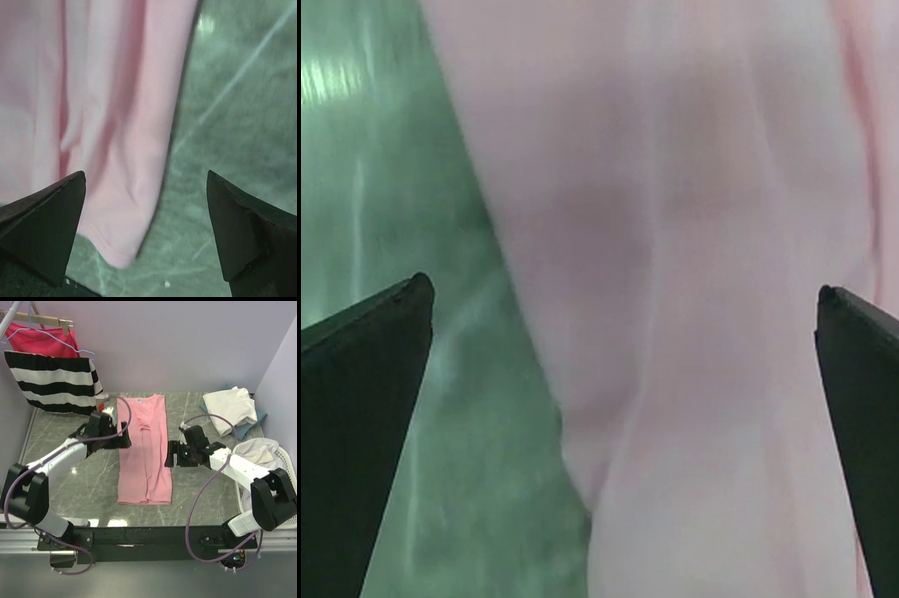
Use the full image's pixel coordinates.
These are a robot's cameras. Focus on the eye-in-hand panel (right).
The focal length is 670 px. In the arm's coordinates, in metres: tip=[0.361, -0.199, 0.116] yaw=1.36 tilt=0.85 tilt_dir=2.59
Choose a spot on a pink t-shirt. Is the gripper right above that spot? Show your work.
Pink t-shirt: at (686, 146)
Going straight down, the gripper lands at: (535, 241)
Offset right in the picture ≈ 0.058 m
Offset up in the picture ≈ 0.035 m
Picture right, in the arm's axes = (cos(yaw), sin(yaw)) = (cos(1.36), sin(1.36)) = (0.209, 0.978)
Picture up, in the arm's axes = (-sin(yaw), cos(yaw)) = (-0.978, 0.209)
Move = offset right · picture right + offset up · picture up = 0.058 · (0.209, 0.978) + 0.035 · (-0.978, 0.209) = (-0.022, 0.064) m
New position = tip + move = (0.361, -0.199) + (-0.022, 0.064) = (0.339, -0.135) m
Distance to move = √((-0.022)² + 0.064²) = 0.068 m
Lined up (within 0.02 m)? 0.068 ≥ 0.02, so no
